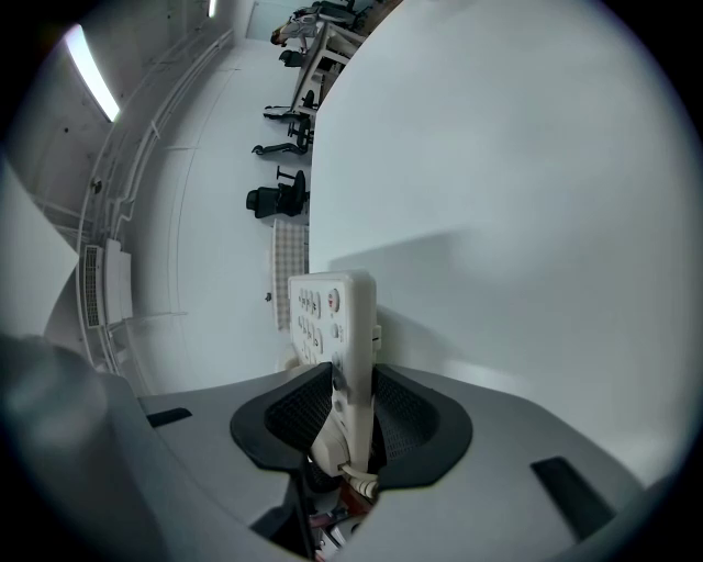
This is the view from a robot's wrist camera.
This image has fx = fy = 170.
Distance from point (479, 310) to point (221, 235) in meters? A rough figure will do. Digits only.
2.6
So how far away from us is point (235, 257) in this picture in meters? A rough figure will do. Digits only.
1.9
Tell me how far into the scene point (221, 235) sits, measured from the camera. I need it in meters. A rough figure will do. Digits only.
1.8
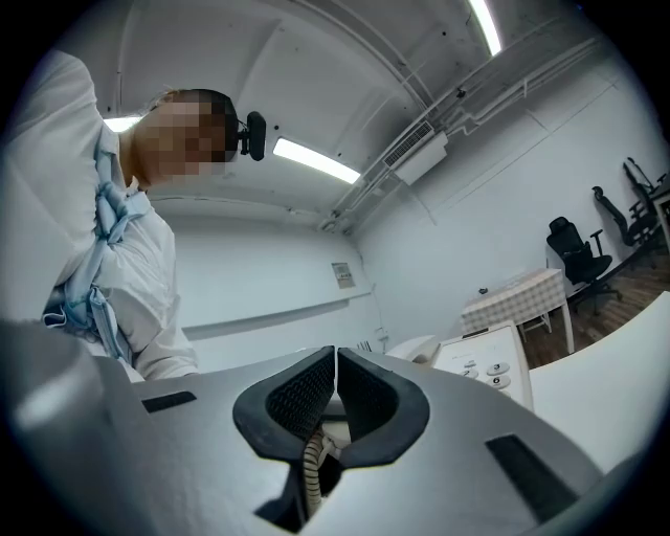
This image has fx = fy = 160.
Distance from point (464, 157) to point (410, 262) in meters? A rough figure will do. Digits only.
1.9
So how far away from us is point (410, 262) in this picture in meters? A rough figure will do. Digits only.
2.5
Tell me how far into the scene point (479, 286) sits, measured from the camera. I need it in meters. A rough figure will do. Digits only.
1.7
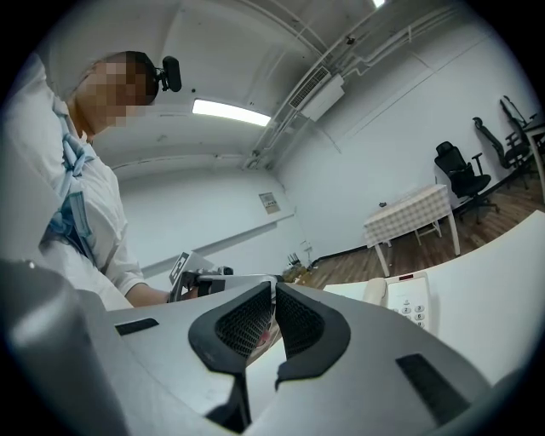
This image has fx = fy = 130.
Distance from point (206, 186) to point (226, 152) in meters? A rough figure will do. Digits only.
0.8
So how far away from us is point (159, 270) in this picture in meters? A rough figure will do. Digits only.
1.4
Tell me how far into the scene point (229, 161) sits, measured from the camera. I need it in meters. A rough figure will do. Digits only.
2.5
